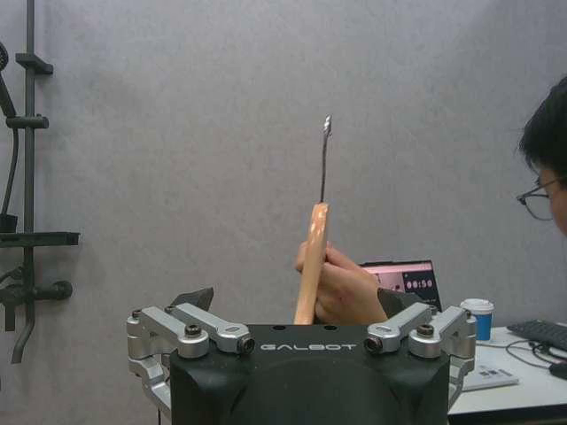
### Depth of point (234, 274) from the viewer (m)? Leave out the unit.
1.145

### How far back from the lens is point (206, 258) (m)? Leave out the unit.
1.140

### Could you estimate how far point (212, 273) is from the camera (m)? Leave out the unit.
1.139

